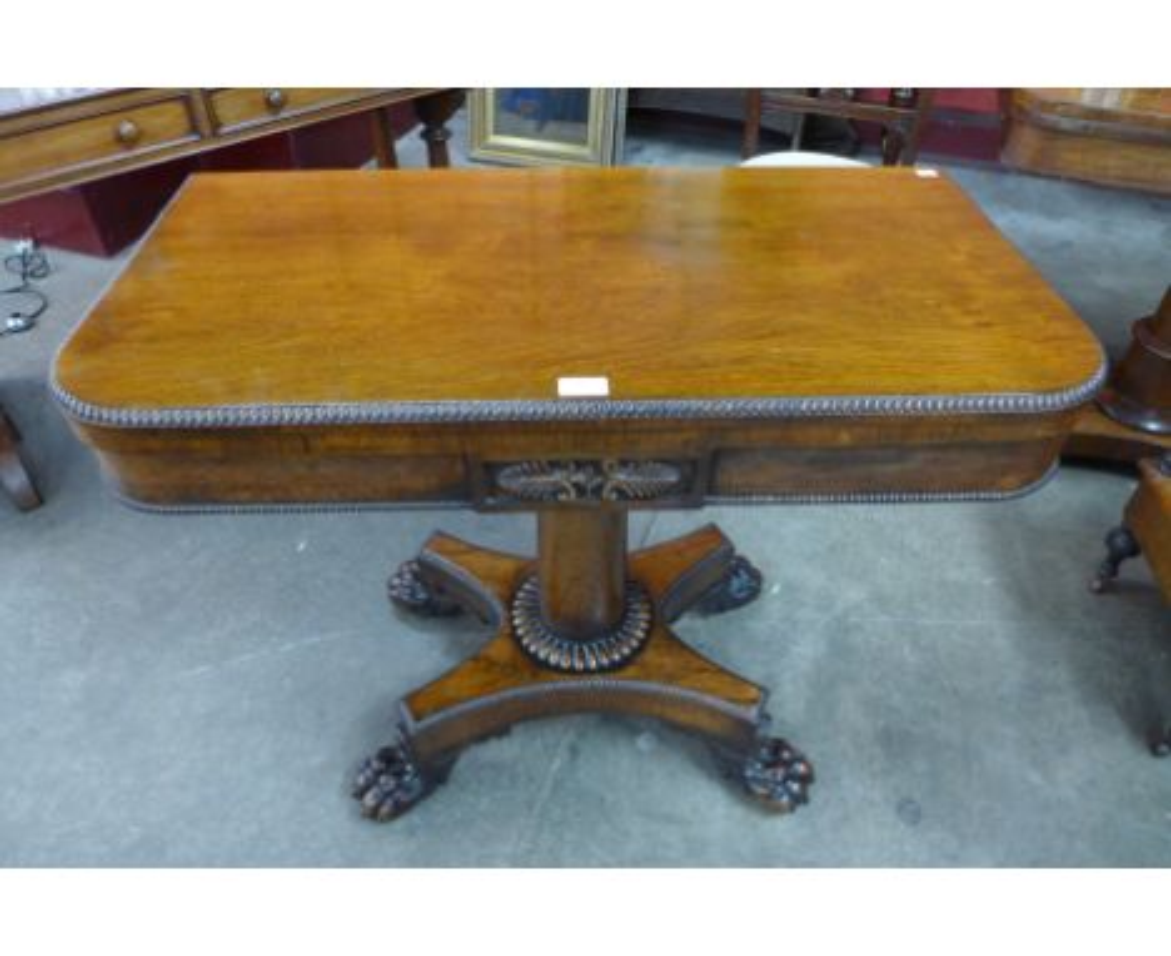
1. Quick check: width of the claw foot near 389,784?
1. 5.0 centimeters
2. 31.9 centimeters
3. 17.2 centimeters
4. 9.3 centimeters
4.
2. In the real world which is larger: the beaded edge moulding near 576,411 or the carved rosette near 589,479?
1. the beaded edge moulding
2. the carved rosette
1.
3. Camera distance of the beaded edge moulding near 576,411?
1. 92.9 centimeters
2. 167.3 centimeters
1.
